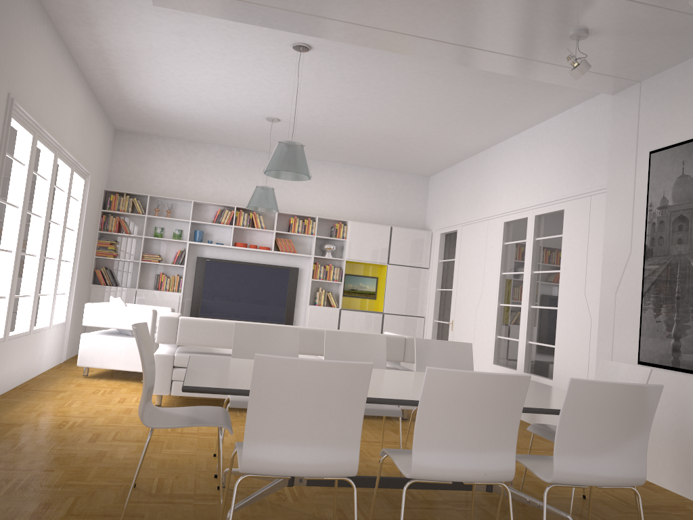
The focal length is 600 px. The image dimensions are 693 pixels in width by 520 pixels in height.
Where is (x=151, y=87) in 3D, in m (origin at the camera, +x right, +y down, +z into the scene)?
(-2.38, -1.95, 7.33)

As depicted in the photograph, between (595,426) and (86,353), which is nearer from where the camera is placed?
(595,426)

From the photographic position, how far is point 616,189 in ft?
17.9

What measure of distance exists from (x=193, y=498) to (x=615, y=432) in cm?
220

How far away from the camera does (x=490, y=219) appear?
26.9ft

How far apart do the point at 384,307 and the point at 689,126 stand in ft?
19.9

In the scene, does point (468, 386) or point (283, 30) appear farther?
point (283, 30)

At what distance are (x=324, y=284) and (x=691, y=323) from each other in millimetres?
6435

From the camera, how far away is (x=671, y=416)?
14.8 ft

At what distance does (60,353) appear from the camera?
25.0 feet

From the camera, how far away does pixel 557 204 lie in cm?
666

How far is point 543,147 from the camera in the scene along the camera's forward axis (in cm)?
708

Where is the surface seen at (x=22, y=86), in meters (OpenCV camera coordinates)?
(-2.73, -1.36, 5.06)

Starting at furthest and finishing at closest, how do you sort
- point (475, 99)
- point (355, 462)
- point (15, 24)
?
point (475, 99)
point (15, 24)
point (355, 462)

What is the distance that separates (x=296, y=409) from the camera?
2356 mm

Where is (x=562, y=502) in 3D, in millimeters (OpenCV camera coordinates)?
(1396, 1653, 3887)

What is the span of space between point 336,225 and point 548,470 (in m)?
7.44

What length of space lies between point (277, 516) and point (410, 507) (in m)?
0.82

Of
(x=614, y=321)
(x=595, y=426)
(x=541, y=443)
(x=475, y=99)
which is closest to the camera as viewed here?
(x=595, y=426)

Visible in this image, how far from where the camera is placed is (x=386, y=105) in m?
7.14

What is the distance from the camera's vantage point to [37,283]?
6215mm

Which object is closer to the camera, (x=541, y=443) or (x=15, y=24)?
(x=15, y=24)

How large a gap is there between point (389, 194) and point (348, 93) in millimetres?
3900
